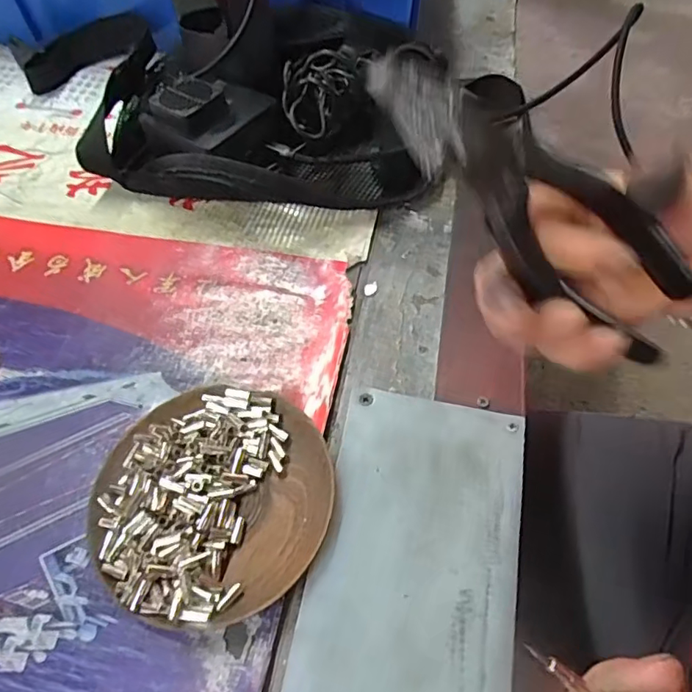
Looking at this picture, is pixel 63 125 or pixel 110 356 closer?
pixel 110 356

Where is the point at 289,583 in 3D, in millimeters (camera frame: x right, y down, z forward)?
(-26, 106, 240)

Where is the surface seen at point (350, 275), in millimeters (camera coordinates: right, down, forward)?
(3, -47, 355)

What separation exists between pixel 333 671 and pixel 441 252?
0.836 ft

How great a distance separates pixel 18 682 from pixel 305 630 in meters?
0.127

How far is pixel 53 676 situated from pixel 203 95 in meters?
0.350

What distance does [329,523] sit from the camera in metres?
0.254

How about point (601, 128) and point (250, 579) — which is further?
point (601, 128)

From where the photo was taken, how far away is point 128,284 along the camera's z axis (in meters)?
0.358

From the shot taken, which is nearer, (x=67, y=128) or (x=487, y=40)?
(x=67, y=128)

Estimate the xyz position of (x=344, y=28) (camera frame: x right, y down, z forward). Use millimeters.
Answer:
(-1, -254, 428)

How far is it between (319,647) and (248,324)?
0.610 feet

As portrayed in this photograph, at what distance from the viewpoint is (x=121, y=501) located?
0.864 feet

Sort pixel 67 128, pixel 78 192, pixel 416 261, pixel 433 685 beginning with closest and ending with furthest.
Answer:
pixel 433 685 → pixel 416 261 → pixel 78 192 → pixel 67 128

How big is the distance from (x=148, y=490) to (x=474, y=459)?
16.4 cm

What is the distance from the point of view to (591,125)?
1.279m

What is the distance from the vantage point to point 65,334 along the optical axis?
33.6 cm

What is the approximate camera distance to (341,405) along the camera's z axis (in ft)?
1.005

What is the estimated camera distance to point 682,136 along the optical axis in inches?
57.07

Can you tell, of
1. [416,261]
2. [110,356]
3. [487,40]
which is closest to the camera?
[110,356]

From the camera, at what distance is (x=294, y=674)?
22.8 cm

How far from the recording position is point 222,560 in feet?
0.824

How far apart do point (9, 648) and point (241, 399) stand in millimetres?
152
